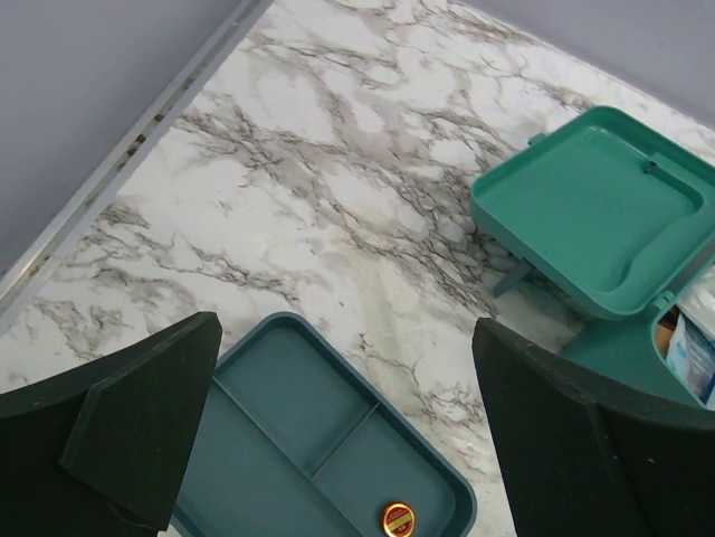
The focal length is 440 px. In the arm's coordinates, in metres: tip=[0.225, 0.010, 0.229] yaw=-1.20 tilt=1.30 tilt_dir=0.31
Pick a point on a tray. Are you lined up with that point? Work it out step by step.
Tray: pixel (304, 452)
Spot straight below the gripper: (290, 408)
Gap right in the image ≈ 0.012 m
Gap up in the image ≈ -0.032 m
Image right, in the arm's axes = (cos(yaw), sin(yaw)) = (cos(-1.20), sin(-1.20)) = (0.362, -0.932)
Image up, in the arm's axes = (-sin(yaw), cos(yaw)) = (0.932, 0.362)
Move = gap right × image right + gap up × image up = 0.012 × (0.362, -0.932) + (-0.032) × (0.932, 0.362) = (-0.025, -0.023) m
Goal = tip + move = (0.225, 0.010) + (-0.025, -0.023) = (0.200, -0.013) m
Length of the move = √((-0.025)² + (-0.023)²) = 0.034 m
Lined up (within 0.02 m)? 0.034 ≥ 0.02, so no
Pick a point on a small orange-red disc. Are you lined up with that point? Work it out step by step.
Small orange-red disc: pixel (398, 517)
Spot straight below the gripper: (290, 408)
Gap right in the image ≈ 0.085 m
Gap up in the image ≈ -0.077 m
Image right, in the arm's axes = (cos(yaw), sin(yaw)) = (cos(-1.20), sin(-1.20)) = (0.362, -0.932)
Image up, in the arm's axes = (-sin(yaw), cos(yaw)) = (0.932, 0.362)
Move = gap right × image right + gap up × image up = 0.085 × (0.362, -0.932) + (-0.077) × (0.932, 0.362) = (-0.041, -0.107) m
Goal = tip + move = (0.225, 0.010) + (-0.041, -0.107) = (0.184, -0.097) m
Length of the move = √((-0.041)² + (-0.107)²) = 0.115 m
Lined up (within 0.02 m)? 0.115 ≥ 0.02, so no
